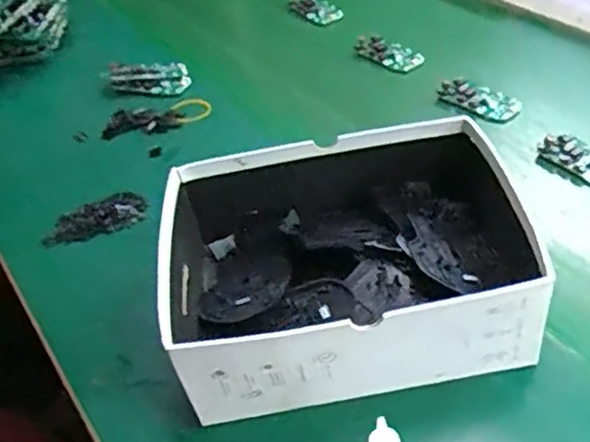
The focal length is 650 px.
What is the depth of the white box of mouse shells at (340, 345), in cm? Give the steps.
Edge pixels: (158, 323), (547, 250)
Actual span ≈ 29.6 cm
Span in pixels = √((547 − 158)² + (323 − 250)²) = 396 px
Depth = focal length × actual span / span in pixels = 650 × 29.6 / 396 = 48.6 cm
